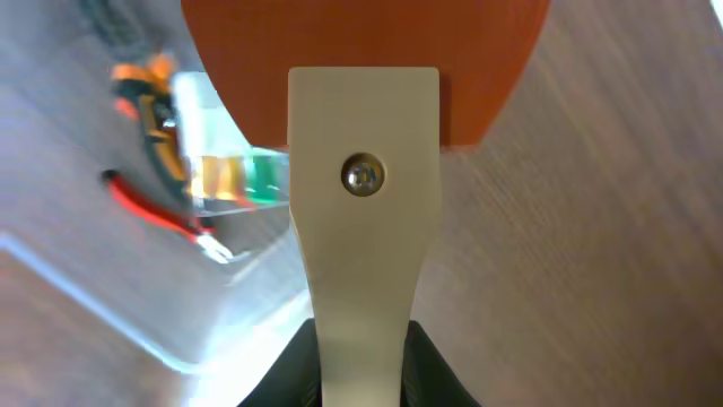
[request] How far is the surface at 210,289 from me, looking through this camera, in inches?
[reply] ~12.5 in.
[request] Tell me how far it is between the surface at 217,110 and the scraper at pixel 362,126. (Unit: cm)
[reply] ~17.8 cm.
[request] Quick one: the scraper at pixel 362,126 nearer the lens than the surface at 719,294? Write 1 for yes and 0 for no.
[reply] 1
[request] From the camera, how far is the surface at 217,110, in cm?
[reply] ~22.2 cm.
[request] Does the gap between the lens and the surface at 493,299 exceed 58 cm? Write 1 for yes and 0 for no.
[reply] 0
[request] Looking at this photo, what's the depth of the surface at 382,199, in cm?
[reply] ~7.4 cm.
